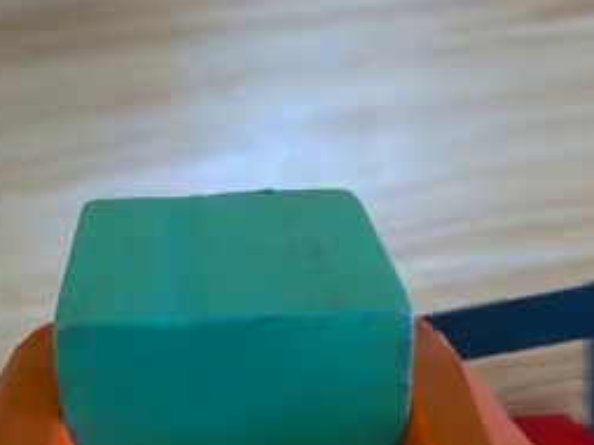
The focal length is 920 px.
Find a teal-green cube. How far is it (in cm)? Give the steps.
Location: (235, 329)
Endpoints: (61, 397), (409, 380)
Span in pixels = sqrt((409 - 61)^2 + (397 - 380)^2) = 348 px
Real span ≈ 4.2 cm
Distance = focal length * real span / span in pixels = 920 * 4.2 / 348 = 11.1 cm
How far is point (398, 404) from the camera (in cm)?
11.1
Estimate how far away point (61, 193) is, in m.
0.28
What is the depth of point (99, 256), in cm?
12.0
